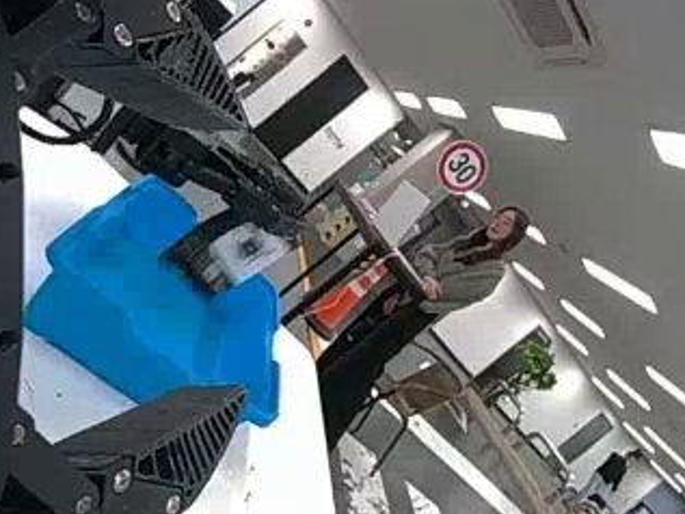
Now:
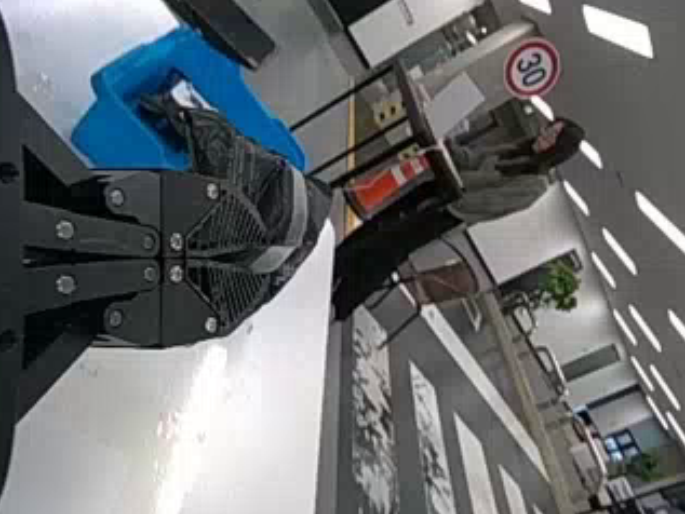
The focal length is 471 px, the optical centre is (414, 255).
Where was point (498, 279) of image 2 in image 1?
[473, 372]
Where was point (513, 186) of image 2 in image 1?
[474, 273]
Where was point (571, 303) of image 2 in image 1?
[550, 380]
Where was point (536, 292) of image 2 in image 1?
[515, 376]
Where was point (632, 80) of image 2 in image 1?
[552, 162]
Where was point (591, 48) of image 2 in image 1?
[508, 141]
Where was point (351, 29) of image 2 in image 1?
[285, 161]
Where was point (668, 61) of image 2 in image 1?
[580, 140]
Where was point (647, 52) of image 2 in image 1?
[560, 136]
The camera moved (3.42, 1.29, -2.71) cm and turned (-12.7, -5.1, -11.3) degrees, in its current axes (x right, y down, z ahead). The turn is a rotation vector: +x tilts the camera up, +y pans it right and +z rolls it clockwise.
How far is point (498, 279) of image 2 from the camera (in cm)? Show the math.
In image 1: (473, 372)
Lens distortion: small
Corrected for the turn = (473, 372) rotated by (12.7, 5.1, 11.3) degrees = (500, 280)
Parallax in x = 500 - 498 = 2 px, too small to triangulate
Depth ≈ 783.8 cm
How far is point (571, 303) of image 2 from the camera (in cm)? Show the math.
In image 1: (550, 380)
Lens distortion: small
Corrected for the turn = (550, 380) rotated by (12.7, 5.1, 11.3) degrees = (573, 303)
Parallax in x = 573 - 571 = 2 px, too small to triangulate
Depth ≈ 784.4 cm
